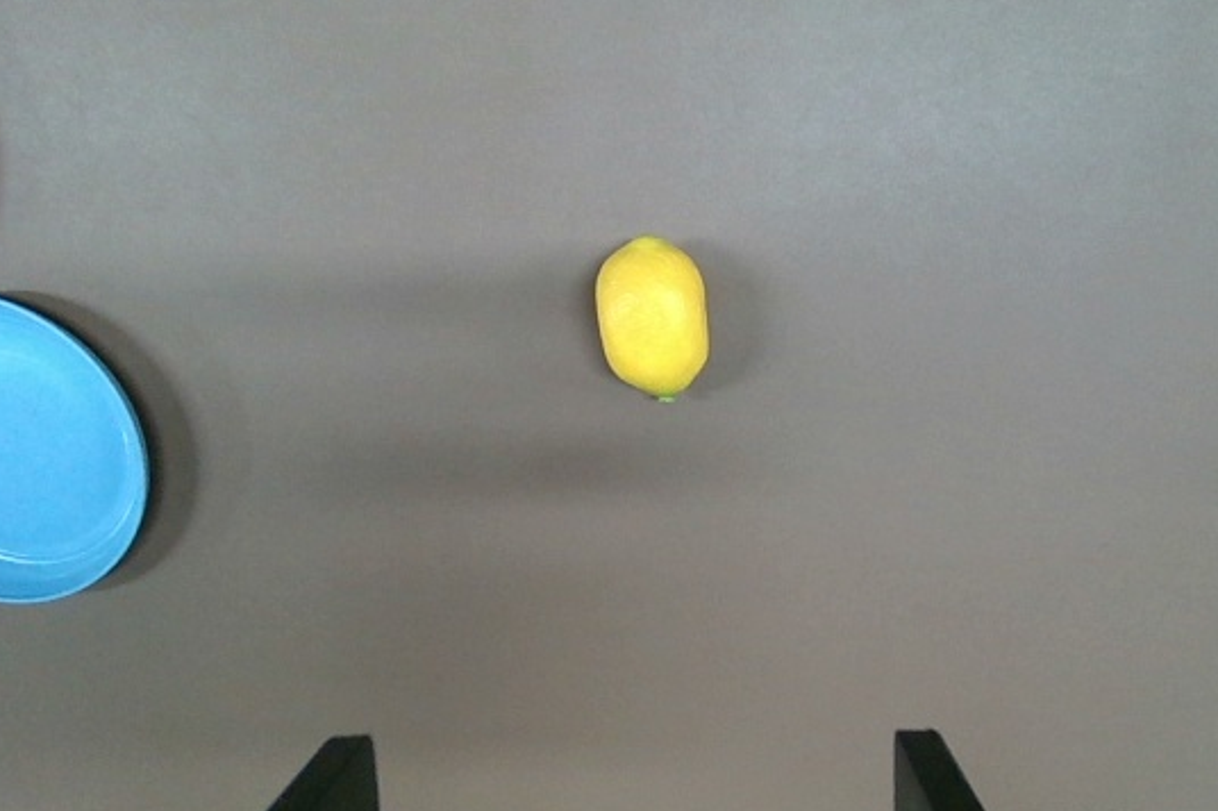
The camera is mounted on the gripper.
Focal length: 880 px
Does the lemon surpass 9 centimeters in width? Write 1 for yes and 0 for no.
0

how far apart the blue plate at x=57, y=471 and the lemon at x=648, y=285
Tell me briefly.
39.3 centimeters or so.

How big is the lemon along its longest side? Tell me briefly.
About 8.7 centimeters, I think.

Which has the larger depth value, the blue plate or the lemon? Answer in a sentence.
The blue plate is more distant.

